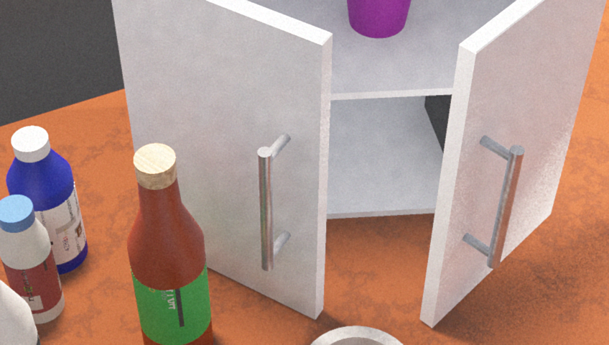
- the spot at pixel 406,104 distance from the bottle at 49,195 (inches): 15.9
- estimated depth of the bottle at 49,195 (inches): 36.2
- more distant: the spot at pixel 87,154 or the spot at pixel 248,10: spot at pixel 87,154
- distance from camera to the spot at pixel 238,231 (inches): 36.7
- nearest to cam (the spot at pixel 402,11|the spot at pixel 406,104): spot at pixel 402,11
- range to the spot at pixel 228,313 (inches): 38.0
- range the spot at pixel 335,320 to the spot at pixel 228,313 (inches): 3.8
